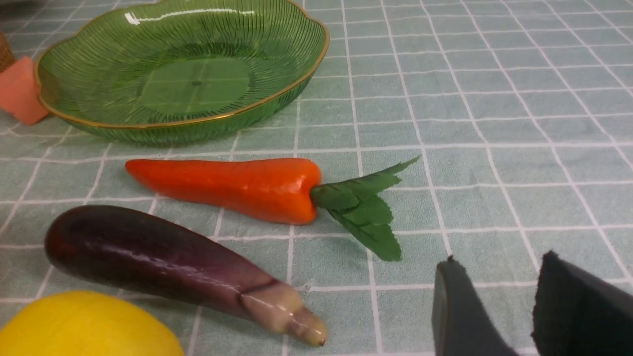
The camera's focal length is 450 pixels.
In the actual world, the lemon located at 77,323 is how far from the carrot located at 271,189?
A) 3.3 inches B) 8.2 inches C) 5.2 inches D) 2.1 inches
C)
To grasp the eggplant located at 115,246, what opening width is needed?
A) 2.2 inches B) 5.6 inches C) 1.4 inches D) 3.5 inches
C)
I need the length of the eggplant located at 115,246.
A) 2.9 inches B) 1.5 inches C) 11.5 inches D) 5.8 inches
D)
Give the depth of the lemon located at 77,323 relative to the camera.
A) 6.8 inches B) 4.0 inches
A)
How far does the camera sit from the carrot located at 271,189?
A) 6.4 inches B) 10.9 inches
B)
